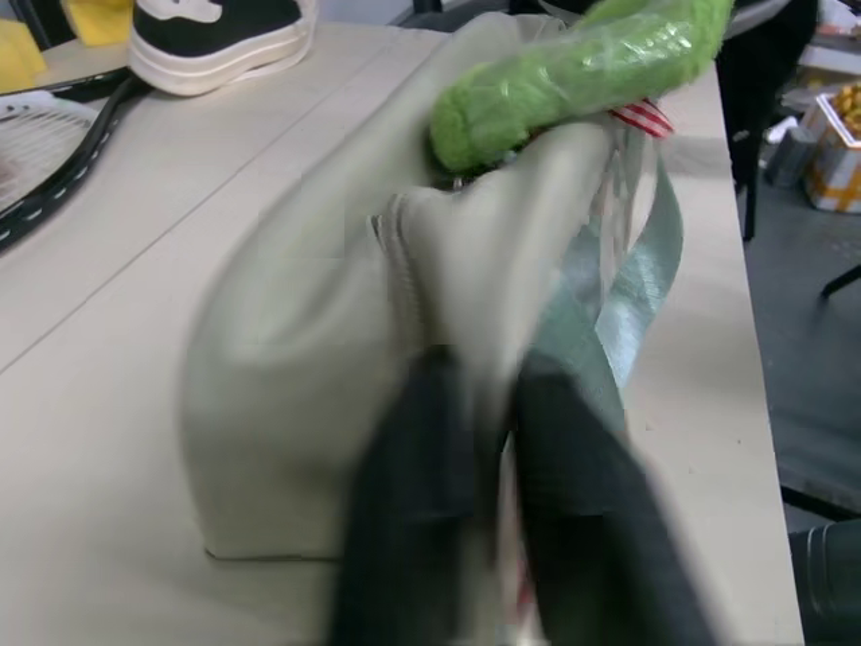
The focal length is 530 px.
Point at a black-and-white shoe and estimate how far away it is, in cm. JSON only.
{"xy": [190, 46], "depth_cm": 48.3}
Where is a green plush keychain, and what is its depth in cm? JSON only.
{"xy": [632, 50], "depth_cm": 12.3}
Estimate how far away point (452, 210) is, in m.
0.109
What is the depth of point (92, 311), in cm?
30.2
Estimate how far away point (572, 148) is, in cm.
12.7
